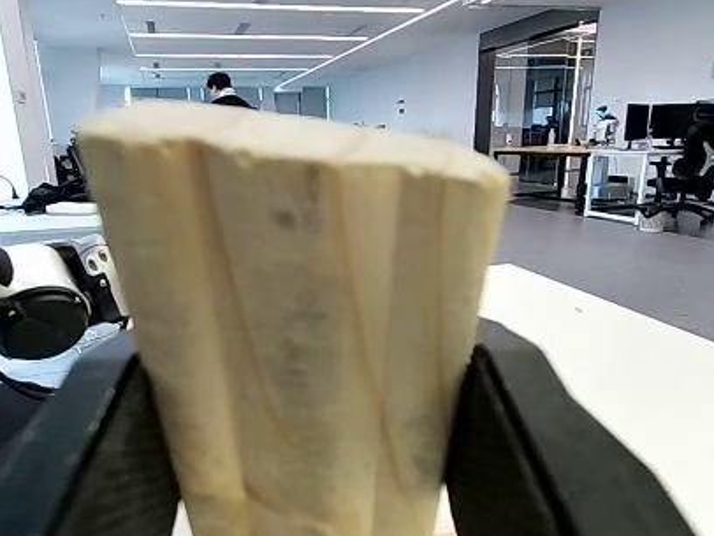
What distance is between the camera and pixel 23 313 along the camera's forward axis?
1.185 feet

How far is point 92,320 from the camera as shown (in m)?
0.404

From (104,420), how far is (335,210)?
37 mm

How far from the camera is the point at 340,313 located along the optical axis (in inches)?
2.54

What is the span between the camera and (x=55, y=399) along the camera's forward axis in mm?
64

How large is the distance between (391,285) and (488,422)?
2.2cm

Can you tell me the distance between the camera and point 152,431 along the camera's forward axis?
7.2cm

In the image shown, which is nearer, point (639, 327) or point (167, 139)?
point (167, 139)

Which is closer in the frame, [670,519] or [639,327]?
[670,519]

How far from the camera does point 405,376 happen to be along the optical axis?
71mm

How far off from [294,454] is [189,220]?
35 millimetres

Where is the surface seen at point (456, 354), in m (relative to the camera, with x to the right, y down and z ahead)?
(0.013, 0.011, 0.071)

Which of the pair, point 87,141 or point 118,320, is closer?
point 87,141

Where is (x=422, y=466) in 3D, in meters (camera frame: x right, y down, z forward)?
(0.009, 0.029, 0.078)

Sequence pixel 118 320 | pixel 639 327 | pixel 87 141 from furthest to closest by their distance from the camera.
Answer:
pixel 639 327
pixel 118 320
pixel 87 141

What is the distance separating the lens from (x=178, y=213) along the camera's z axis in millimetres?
60

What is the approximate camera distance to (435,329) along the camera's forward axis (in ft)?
0.224

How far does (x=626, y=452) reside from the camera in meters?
0.062

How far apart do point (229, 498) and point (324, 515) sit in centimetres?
1.4

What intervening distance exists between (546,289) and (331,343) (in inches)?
29.97

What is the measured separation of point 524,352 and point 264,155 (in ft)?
0.144

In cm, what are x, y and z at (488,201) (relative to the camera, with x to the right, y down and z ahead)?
(1.5, -0.8, 6.3)

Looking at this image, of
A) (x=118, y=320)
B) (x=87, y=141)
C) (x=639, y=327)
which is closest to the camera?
(x=87, y=141)
